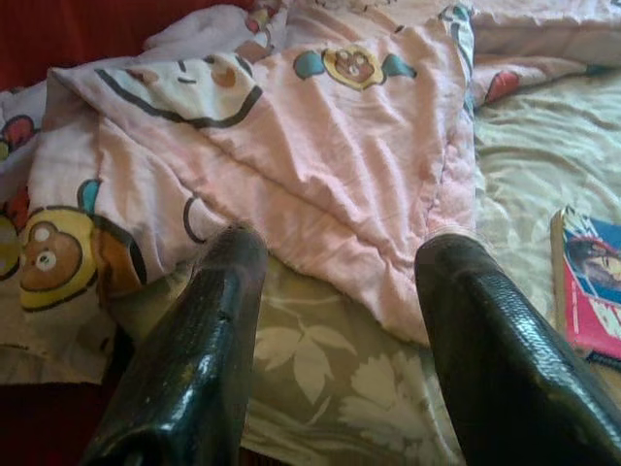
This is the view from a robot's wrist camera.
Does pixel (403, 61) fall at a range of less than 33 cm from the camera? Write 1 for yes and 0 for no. 0
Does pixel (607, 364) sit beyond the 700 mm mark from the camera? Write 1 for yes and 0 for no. 0
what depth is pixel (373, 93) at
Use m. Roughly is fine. About 0.44 m.
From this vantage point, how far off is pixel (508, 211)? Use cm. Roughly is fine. About 39 cm.
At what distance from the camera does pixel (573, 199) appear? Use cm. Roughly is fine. About 41 cm.
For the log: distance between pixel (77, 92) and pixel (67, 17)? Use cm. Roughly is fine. About 15 cm.
